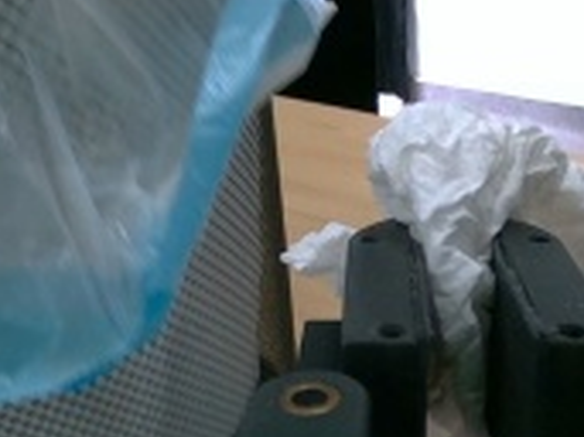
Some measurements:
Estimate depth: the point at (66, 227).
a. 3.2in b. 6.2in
b.
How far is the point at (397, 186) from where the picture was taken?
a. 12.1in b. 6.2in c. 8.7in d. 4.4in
d.
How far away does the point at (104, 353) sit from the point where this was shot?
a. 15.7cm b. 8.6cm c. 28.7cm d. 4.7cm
a.
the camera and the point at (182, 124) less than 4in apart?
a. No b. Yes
a.
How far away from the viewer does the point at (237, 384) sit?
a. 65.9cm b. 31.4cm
b.
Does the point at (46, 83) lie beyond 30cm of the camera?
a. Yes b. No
b.
